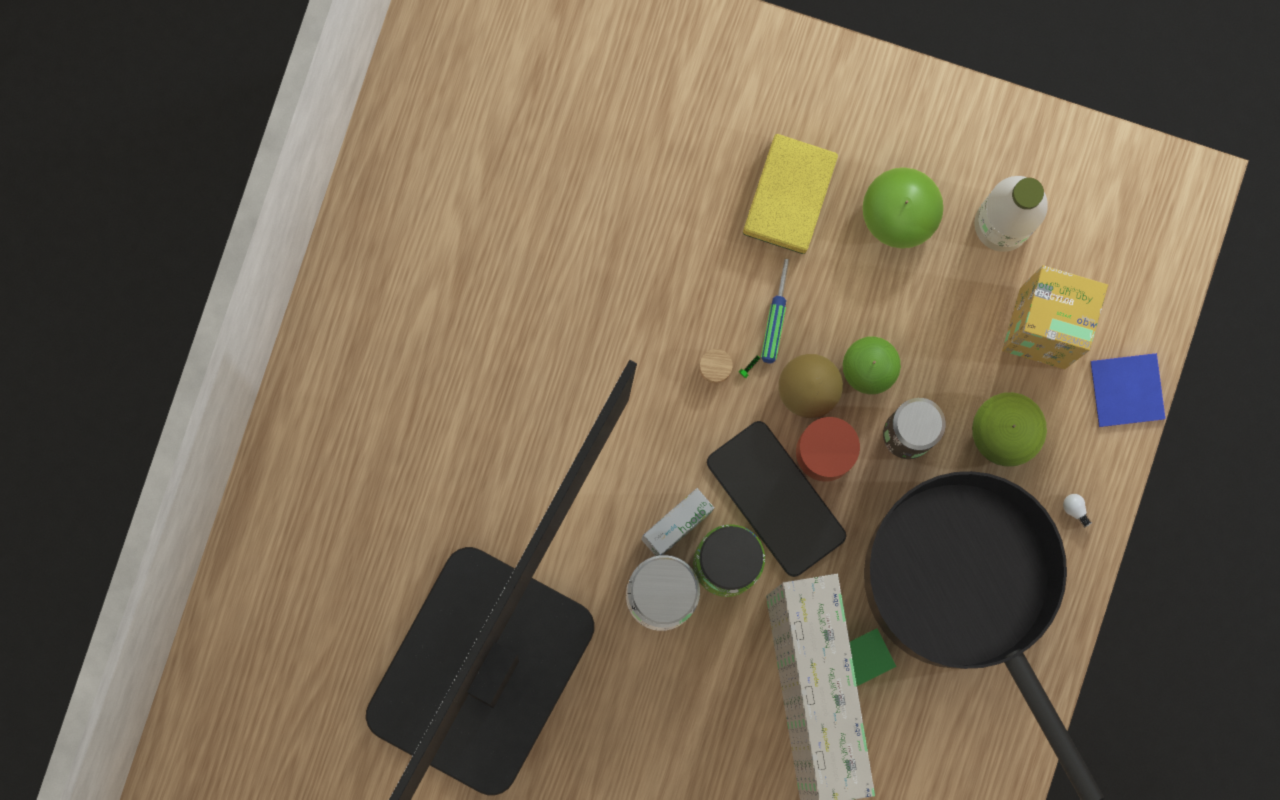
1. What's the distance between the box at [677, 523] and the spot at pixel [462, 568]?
About 0.24 m.
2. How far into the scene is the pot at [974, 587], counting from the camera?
About 4.24 m.
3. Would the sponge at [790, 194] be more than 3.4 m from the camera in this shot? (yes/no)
Yes.
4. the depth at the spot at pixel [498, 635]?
About 4.02 m.
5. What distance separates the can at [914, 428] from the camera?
About 4.12 m.
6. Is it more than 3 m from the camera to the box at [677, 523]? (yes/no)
Yes.
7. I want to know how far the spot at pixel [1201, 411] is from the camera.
About 5.11 m.
